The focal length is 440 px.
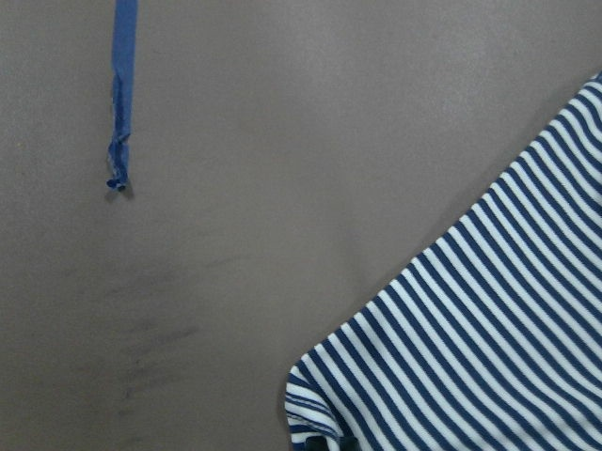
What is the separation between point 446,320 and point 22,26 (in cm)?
22.2

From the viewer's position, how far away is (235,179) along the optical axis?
180 millimetres

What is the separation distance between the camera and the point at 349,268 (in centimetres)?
17.3

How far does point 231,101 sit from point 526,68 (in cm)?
13.0

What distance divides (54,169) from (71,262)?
0.133 ft

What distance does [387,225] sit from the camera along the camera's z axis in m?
0.177

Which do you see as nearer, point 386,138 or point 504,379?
point 504,379

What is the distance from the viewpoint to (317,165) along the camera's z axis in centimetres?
18.2

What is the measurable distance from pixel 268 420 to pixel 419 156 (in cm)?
12.0

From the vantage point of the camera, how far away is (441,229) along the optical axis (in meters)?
0.176

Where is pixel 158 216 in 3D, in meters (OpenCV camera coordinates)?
(-0.058, -0.005, 0.177)

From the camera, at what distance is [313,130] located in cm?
18.5

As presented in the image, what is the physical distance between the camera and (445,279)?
6.71 inches

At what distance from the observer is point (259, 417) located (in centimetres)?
16.0

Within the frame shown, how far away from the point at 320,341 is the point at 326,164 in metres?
0.071

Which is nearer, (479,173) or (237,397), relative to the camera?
(237,397)

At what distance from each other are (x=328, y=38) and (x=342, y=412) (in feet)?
0.511

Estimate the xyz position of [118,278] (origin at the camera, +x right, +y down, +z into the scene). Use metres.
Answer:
(-0.072, 0.020, 0.171)

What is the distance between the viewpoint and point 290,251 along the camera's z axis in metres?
0.174

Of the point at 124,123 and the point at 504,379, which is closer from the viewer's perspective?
the point at 504,379

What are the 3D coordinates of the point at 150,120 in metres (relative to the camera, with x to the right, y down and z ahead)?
(-0.064, -0.046, 0.186)
